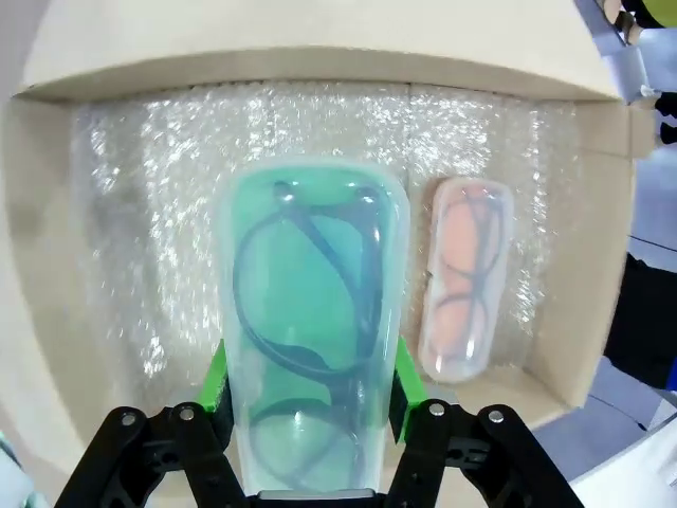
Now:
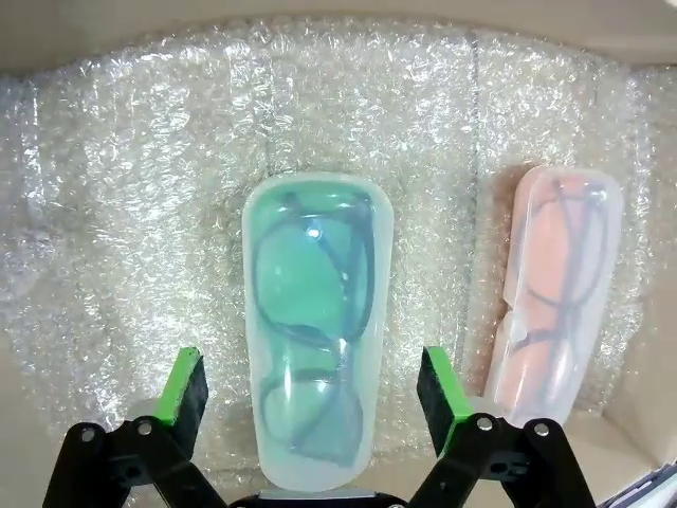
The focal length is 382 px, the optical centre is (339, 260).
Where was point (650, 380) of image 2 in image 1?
[555, 338]
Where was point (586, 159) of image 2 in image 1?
[492, 172]
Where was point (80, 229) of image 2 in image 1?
[133, 217]
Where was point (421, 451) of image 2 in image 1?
hidden
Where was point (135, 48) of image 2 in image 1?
[184, 94]
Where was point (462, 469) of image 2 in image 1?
on the gripper
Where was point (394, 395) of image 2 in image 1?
hidden
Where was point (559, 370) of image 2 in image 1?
[475, 325]
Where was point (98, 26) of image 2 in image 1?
[163, 80]
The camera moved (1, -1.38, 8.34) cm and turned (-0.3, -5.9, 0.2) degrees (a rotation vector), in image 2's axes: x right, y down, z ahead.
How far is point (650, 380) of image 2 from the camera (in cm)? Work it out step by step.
In image 1: (555, 338)
Lens distortion: too large to triangulate
Depth by eye ≈ 18.0 cm
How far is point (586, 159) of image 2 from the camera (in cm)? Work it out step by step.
In image 1: (492, 172)
Lens distortion: too large to triangulate
Depth by eye ≈ 16.7 cm
